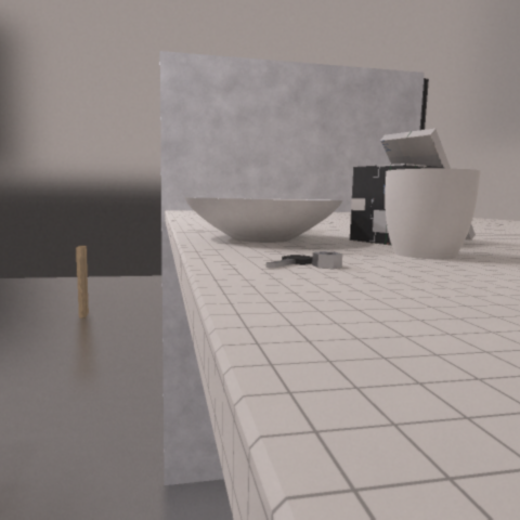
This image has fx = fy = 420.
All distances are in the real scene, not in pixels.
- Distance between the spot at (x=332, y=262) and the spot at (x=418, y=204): 0.09 metres
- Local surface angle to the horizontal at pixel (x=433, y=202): 86 degrees
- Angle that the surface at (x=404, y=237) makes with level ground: 73 degrees
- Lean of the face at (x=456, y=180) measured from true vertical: 1 degree
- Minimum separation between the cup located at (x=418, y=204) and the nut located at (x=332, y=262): 0.07 metres
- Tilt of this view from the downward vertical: 82 degrees
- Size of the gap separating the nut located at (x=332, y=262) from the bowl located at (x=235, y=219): 0.09 metres
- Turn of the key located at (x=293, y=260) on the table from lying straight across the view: 53 degrees
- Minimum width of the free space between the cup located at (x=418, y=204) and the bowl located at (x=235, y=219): 0.05 metres
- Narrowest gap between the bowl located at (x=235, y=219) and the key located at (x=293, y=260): 0.07 metres
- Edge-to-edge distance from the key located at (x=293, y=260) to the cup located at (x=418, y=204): 0.08 metres
